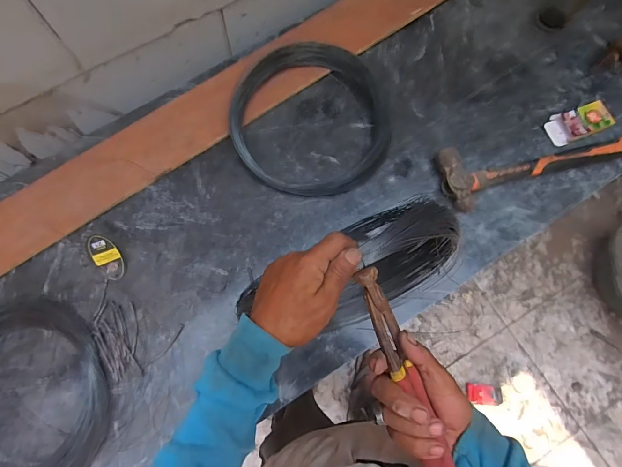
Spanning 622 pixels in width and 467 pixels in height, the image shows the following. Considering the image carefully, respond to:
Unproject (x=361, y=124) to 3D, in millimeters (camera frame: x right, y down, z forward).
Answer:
(95, -209, 695)

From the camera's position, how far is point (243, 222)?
0.64 m

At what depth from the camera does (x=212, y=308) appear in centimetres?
60.0

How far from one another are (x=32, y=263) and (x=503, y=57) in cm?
96.4

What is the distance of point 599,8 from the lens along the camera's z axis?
2.454 feet

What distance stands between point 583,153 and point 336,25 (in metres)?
0.51

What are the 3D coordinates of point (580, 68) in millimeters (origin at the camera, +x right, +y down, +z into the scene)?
(522, -322, 737)

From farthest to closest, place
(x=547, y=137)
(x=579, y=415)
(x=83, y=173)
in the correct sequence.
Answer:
1. (x=579, y=415)
2. (x=547, y=137)
3. (x=83, y=173)

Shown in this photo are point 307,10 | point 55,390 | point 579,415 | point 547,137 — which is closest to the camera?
point 55,390

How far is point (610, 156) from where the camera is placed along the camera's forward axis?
66.3 cm

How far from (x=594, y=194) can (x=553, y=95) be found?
3.262 ft

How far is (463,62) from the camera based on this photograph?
28.72 inches

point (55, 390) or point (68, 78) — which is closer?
point (55, 390)

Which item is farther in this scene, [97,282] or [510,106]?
[510,106]

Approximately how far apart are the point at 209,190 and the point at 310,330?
42.4 centimetres

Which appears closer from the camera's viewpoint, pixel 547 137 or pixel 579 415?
pixel 547 137

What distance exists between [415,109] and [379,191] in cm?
18.6

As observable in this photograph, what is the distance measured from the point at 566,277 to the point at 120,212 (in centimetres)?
154.2

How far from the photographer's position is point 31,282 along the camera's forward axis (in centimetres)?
59.2

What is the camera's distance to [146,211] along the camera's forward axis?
638 mm

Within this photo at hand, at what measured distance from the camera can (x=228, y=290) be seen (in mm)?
607

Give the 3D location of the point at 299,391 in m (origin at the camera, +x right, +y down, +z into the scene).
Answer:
(-0.021, 0.253, 0.575)

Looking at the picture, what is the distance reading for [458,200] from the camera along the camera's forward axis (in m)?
0.63
